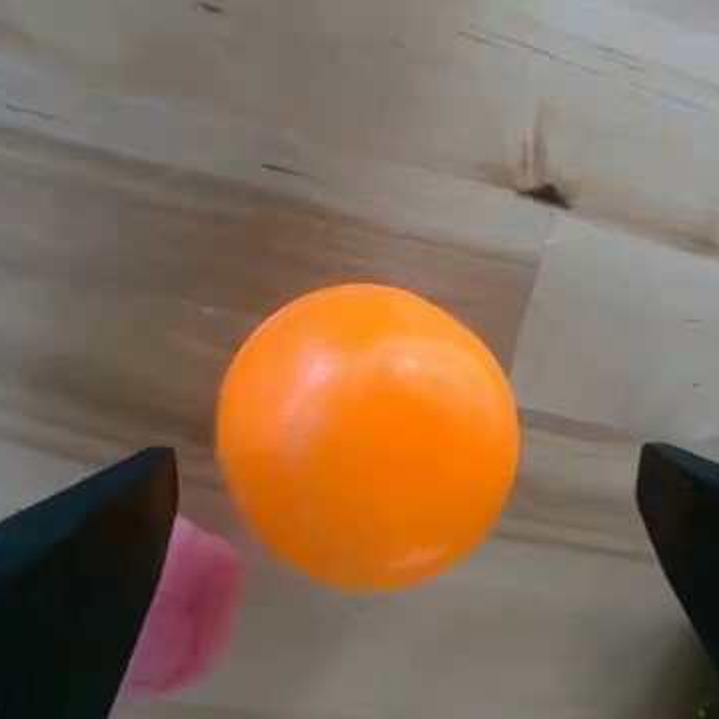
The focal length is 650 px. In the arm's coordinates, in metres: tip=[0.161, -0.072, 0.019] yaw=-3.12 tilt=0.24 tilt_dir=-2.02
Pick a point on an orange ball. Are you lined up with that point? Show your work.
Orange ball: pixel (366, 402)
Spot straight below the gripper: (416, 474)
Gap right in the picture: about -0.010 m
Gap up in the picture: about 0.014 m
Picture right, in the arm's axes = (cos(yaw), sin(yaw)) = (cos(-3.12), sin(-3.12)) = (-1.000, -0.022)
Picture up, in the arm's axes = (-sin(yaw), cos(yaw)) = (0.022, -1.000)
Move = gap right * picture right + gap up * picture up = -0.010 * (-1.000, -0.022) + 0.014 * (0.022, -1.000) = (0.010, -0.014) m
Target = tip + move = (0.161, -0.072) + (0.010, -0.014) = (0.171, -0.086) m
Distance to move = sqrt(0.010^2 + (-0.014)^2) = 0.017 m
Lined up (within 0.02 m)? 0.017 < 0.02, so yes
